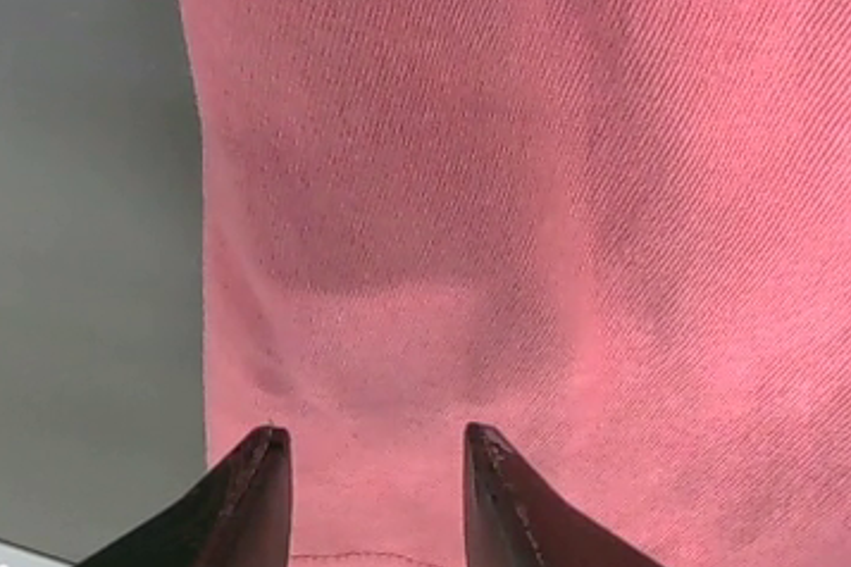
**Is the pointing axis of your fingers within 3 centimetres of the pink cloth at [659, 101]? Answer yes or no.**
No.

**What depth does the camera see the pink cloth at [659, 101] at?**
Roughly 11.1 centimetres.

